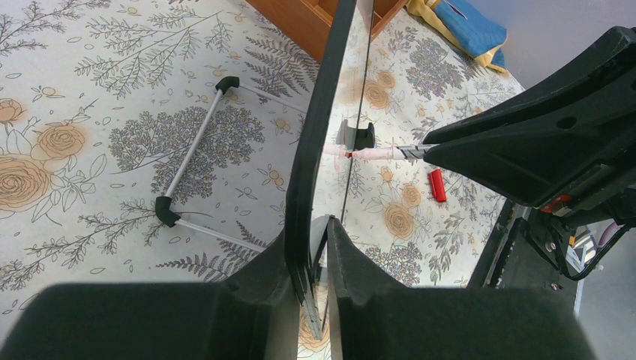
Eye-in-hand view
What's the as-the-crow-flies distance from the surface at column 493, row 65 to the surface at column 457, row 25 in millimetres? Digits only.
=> 112
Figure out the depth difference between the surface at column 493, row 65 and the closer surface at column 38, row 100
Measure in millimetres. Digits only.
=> 353
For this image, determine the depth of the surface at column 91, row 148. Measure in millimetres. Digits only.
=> 241
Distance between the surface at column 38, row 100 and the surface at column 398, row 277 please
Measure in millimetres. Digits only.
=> 337
